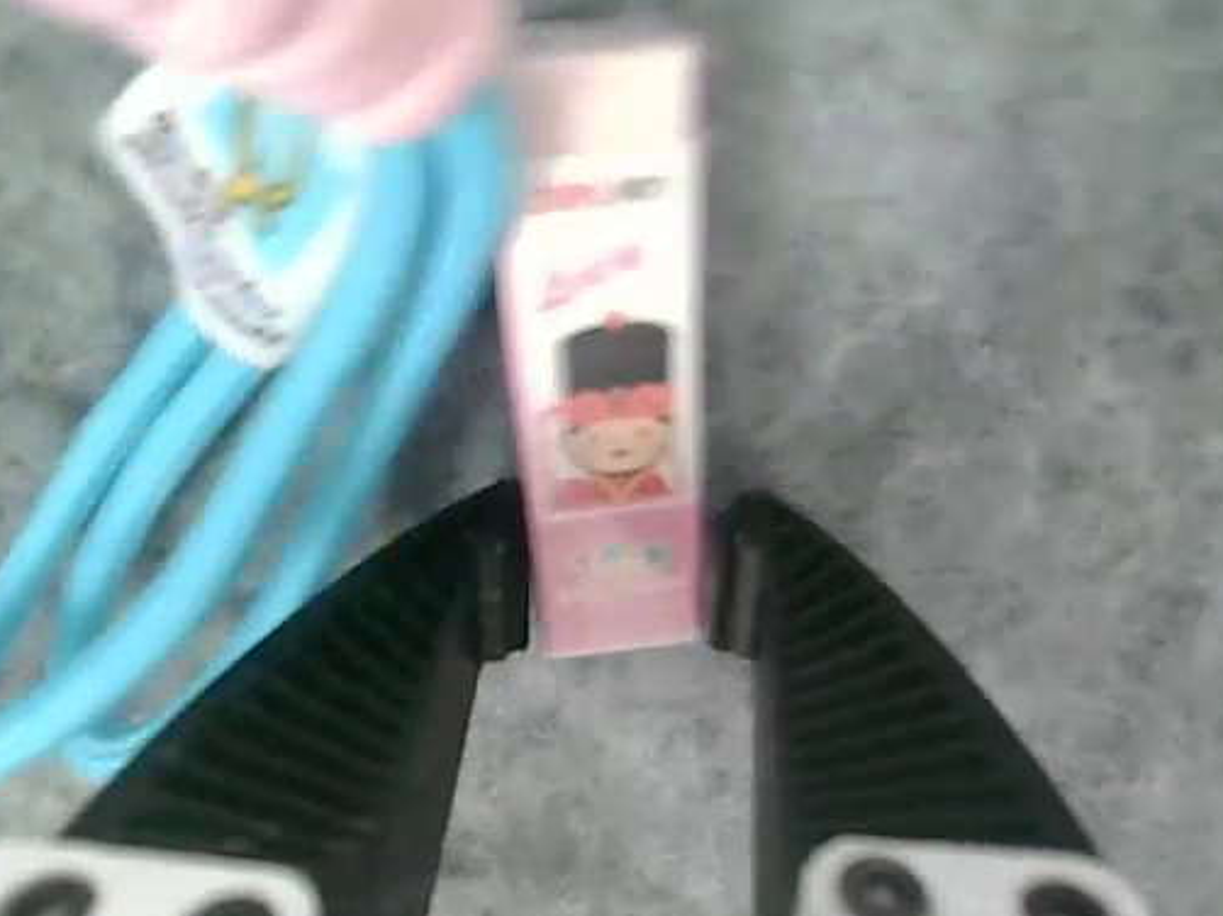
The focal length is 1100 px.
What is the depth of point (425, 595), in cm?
10.4
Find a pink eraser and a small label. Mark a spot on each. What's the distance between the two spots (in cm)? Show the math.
Pink eraser: at (602, 257), depth: about 9.9 cm
Small label: at (244, 188), depth: about 10.2 cm
Gap in the image plane: about 3.4 cm
Depth gap = 10.2 - 9.9 = 0.3 cm
Distance = sqrt(gap in the image plane^2 + depth gap^2) = sqrt(3.4^2 + 0.3^2) = 3.4 cm
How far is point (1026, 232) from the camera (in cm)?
10.8
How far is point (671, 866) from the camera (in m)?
0.143
